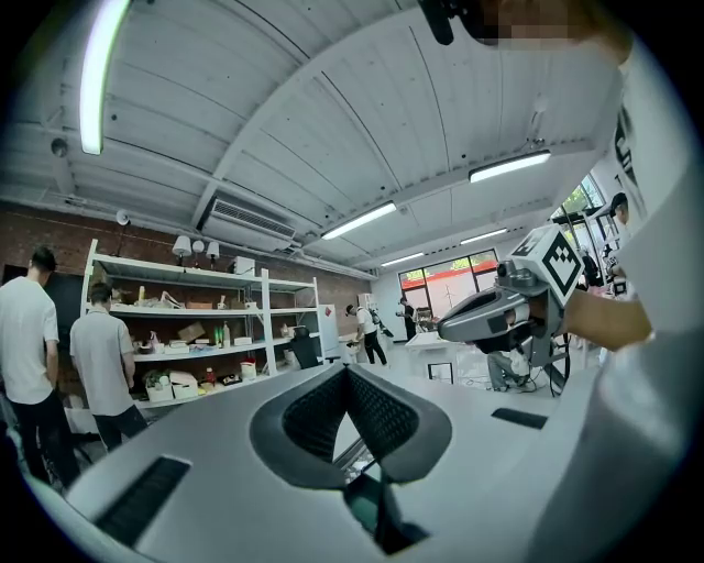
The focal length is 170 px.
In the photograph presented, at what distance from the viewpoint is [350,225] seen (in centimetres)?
225.5

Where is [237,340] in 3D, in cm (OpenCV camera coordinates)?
(-127.2, 68.8, 164.0)

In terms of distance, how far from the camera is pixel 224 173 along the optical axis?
1.21 m

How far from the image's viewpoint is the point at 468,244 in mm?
4695

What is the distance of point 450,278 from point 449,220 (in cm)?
245.2

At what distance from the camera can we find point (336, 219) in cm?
270.8

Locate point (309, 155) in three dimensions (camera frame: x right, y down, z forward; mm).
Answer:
(-392, -1294, 1447)

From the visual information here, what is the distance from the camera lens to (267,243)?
2492 mm

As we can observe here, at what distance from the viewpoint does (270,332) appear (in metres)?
1.92

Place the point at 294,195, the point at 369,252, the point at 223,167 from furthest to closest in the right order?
1. the point at 369,252
2. the point at 294,195
3. the point at 223,167

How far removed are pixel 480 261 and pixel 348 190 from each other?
193.02 inches

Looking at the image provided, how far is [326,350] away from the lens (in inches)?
108.09

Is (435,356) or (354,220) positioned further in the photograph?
(354,220)

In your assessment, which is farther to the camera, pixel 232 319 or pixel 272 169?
pixel 232 319

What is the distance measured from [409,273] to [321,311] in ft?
12.76

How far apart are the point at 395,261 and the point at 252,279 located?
146.67 inches

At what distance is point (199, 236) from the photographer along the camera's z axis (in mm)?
1773

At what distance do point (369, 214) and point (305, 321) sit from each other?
2.09 m

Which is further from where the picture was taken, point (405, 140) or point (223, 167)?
point (405, 140)

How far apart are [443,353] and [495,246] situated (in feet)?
15.67

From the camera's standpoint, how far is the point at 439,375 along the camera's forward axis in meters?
2.26

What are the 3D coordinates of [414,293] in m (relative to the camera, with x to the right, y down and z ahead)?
(2.279, 0.423, 5.445)

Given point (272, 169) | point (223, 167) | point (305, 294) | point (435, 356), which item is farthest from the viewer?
point (305, 294)
